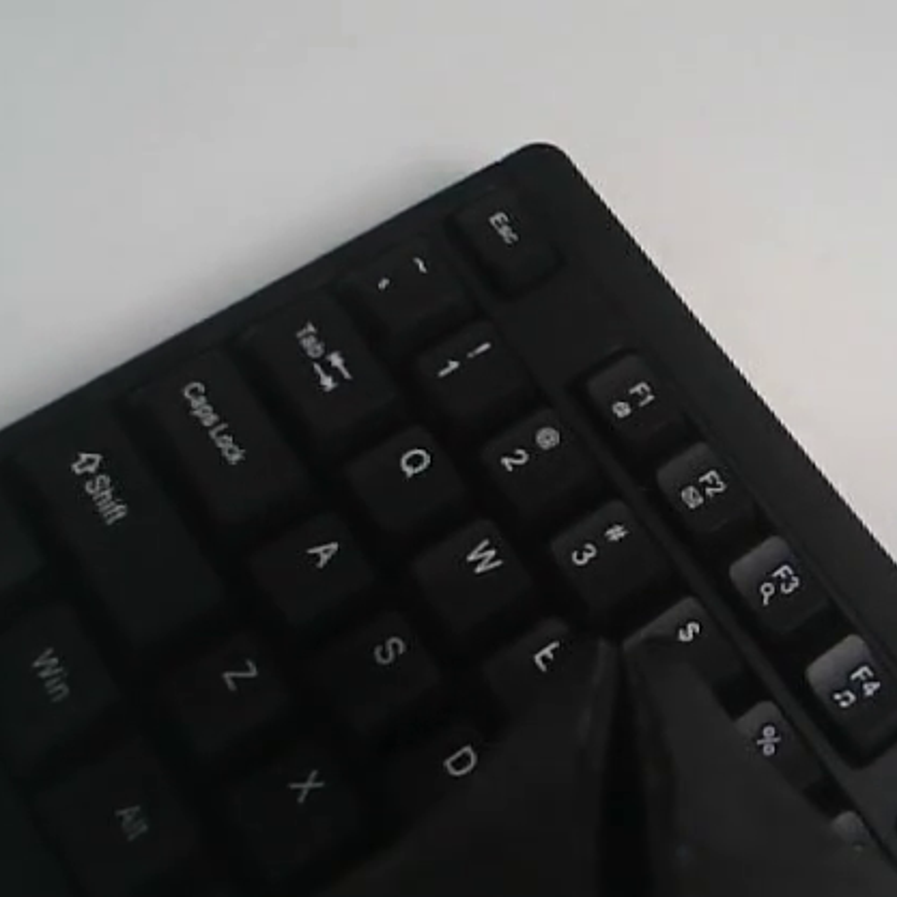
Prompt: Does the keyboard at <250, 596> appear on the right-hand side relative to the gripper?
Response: nope

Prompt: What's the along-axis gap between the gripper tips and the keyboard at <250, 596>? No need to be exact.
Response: 4 cm

